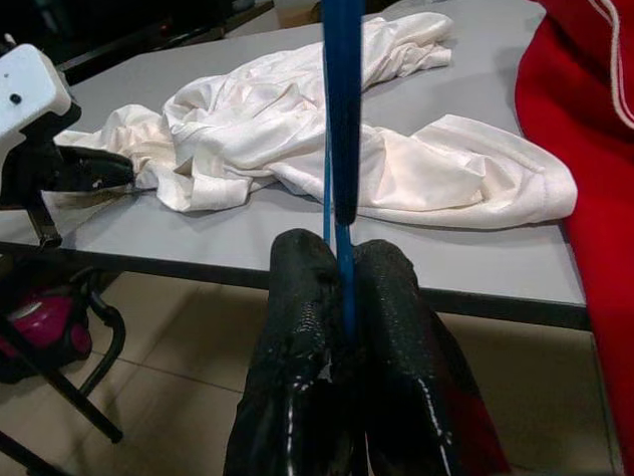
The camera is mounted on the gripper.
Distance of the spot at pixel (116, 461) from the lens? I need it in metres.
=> 0.872 metres, roughly.
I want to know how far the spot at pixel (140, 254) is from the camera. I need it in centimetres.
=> Roughly 27.1 centimetres from the viewpoint.
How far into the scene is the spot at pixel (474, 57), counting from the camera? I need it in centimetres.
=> Close to 43.6 centimetres.
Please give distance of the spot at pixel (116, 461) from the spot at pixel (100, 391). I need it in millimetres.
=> About 228 millimetres, straight-line.
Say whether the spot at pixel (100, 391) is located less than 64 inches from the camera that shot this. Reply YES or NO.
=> YES
